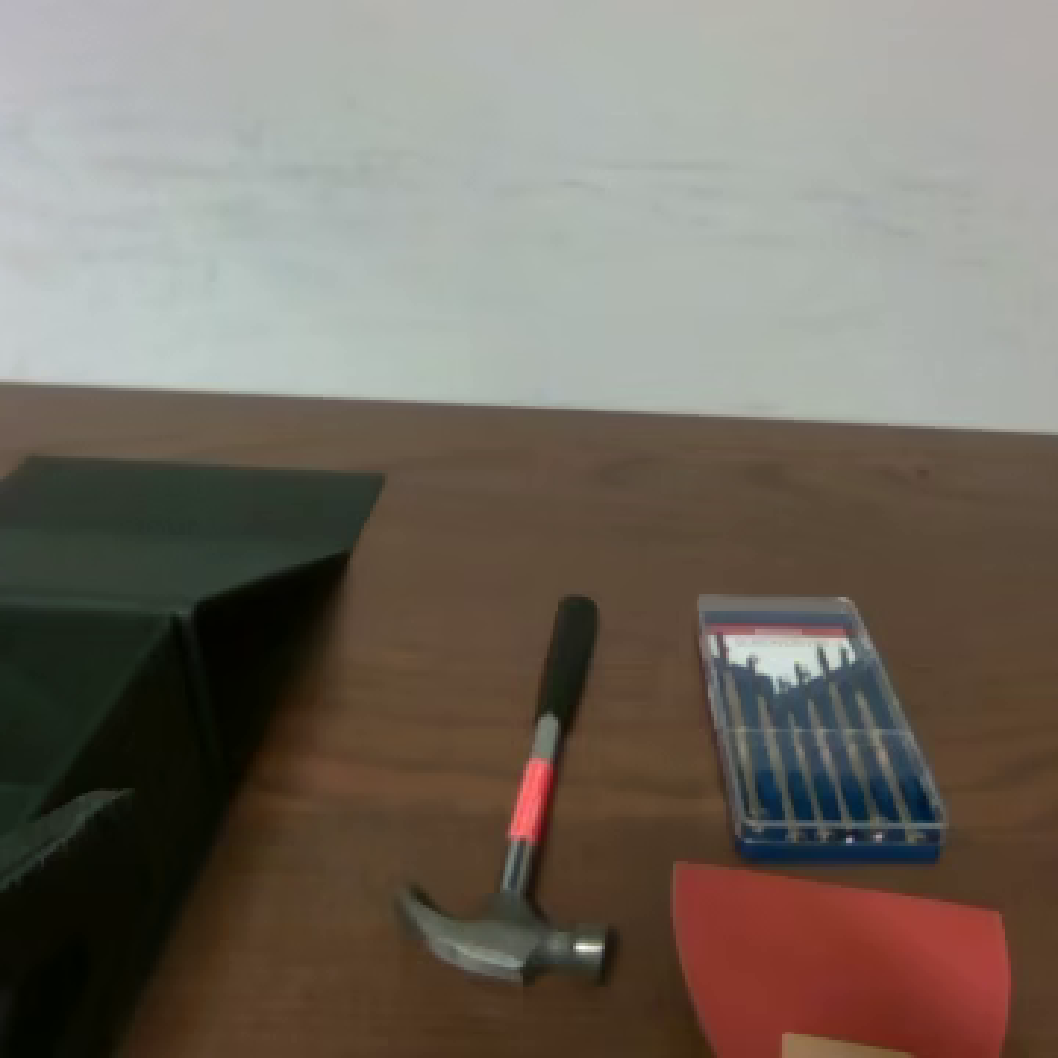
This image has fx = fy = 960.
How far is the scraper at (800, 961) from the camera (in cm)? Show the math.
Physical size ≈ 9.3 cm
Endpoints: (680, 961), (1009, 961)
Apparent size = 1009 - 680 = 329 px
Depth = focal length × physical size / apparent size = 960 × 9.3 / 329 = 27.1 cm
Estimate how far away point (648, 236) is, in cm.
56.8
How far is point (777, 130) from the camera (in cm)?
53.9
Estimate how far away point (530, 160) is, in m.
0.547
